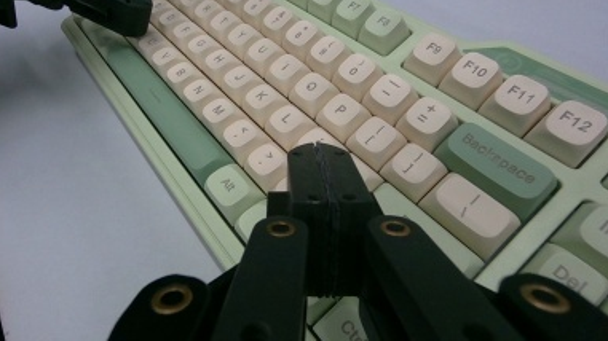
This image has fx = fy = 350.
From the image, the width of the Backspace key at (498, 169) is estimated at 1.8 centimetres.
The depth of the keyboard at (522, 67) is 14.0 centimetres.
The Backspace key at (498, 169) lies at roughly 11.6 centimetres from the camera.
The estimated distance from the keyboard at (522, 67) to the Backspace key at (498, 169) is 5.3 centimetres.
